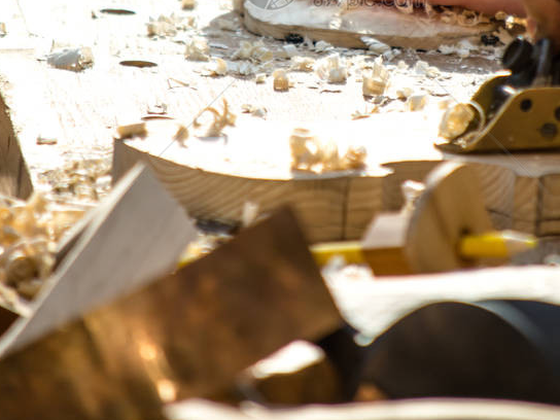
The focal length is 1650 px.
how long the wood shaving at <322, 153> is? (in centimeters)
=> Approx. 5 centimetres
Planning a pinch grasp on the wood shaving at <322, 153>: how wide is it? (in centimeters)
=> Approx. 2 centimetres
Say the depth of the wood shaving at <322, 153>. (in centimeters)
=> Approx. 99 centimetres
